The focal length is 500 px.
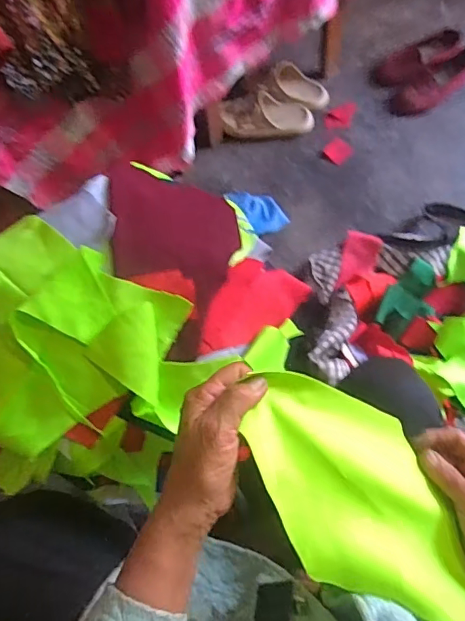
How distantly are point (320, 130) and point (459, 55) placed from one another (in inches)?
14.52

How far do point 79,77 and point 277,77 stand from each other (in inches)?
23.29

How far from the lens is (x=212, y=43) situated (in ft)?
2.750

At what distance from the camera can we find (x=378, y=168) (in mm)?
1144

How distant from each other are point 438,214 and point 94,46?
29.35 inches

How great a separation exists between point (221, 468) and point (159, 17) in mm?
675

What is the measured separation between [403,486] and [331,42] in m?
1.109

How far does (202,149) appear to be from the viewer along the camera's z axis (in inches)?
46.76

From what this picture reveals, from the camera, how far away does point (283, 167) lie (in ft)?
3.875

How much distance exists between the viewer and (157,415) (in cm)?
45.8

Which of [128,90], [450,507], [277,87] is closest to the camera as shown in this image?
[450,507]

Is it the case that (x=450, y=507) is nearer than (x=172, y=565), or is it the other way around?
(x=172, y=565)

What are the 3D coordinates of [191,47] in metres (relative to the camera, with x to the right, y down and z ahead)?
(-0.066, -0.417, 0.805)

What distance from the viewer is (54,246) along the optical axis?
1.651 ft

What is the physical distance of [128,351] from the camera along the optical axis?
1.490 ft

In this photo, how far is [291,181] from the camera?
1163mm

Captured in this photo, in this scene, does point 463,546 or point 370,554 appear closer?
point 370,554

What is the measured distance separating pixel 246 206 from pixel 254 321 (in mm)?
637

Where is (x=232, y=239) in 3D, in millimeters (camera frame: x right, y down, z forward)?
(0, -73, 526)

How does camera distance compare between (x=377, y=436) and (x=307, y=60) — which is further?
(x=307, y=60)

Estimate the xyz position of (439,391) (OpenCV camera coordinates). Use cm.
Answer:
(35.0, 13.7, 85.3)

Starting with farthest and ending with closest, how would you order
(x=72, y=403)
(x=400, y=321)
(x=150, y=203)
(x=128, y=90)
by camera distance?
1. (x=400, y=321)
2. (x=128, y=90)
3. (x=150, y=203)
4. (x=72, y=403)

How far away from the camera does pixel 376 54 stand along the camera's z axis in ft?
4.241
